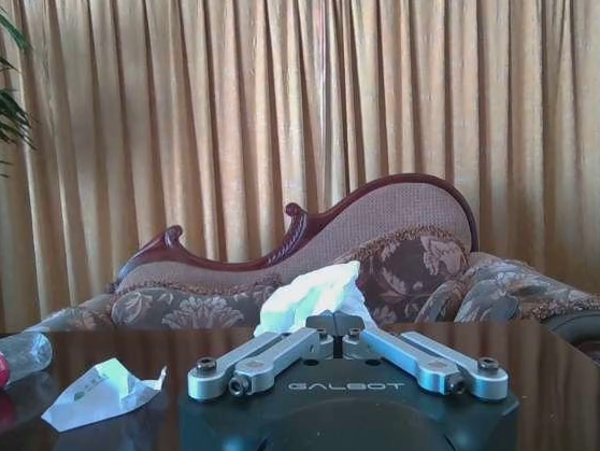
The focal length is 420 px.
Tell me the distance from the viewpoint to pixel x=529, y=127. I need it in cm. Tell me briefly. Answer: From the lens, pixel x=529, y=127 is about 232.0 cm away.
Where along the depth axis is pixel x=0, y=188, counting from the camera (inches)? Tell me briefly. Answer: From the lens, pixel x=0, y=188 is about 100.5 in away.
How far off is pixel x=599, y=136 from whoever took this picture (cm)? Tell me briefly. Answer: Measured from the camera, pixel x=599, y=136 is 227.0 cm away.
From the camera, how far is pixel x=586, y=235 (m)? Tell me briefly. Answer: Looking through the camera, pixel x=586, y=235 is about 2.335 m away.
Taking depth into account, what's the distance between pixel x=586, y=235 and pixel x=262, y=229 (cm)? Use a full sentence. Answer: In the real scene, pixel x=586, y=235 and pixel x=262, y=229 are separated by 185.6 cm, point to point.
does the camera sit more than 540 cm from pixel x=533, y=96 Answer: No
